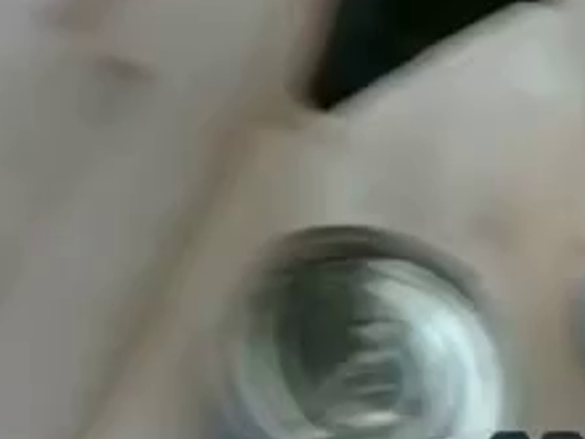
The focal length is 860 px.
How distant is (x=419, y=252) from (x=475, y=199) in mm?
93

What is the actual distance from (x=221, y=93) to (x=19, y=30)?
7.0 cm

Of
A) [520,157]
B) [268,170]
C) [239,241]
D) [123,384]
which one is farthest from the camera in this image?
[520,157]

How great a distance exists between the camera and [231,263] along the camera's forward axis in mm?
290

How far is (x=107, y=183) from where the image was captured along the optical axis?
0.298 metres

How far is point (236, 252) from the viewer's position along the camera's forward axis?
0.294m

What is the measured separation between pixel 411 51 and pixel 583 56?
20.6 cm

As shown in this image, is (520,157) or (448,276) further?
(520,157)

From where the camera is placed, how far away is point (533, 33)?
0.432m

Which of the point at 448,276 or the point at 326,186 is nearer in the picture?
the point at 448,276

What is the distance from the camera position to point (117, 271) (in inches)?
10.93

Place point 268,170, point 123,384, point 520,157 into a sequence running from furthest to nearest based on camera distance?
point 520,157 → point 268,170 → point 123,384

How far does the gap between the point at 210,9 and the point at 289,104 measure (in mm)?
55

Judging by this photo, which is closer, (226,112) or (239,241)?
(239,241)

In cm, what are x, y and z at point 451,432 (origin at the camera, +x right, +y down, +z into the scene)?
(4.2, 5.6, 22.1)

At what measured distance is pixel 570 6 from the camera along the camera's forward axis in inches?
18.18

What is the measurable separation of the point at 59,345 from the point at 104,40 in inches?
5.12

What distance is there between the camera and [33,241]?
27.6cm

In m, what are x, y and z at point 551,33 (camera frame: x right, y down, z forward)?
(0.134, -0.097, 0.437)

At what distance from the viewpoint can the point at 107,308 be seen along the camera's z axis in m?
0.269

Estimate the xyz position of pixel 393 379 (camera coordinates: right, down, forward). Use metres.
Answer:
(0.027, 0.043, 0.227)

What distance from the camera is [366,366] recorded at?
0.228m

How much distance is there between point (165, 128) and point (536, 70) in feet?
0.623
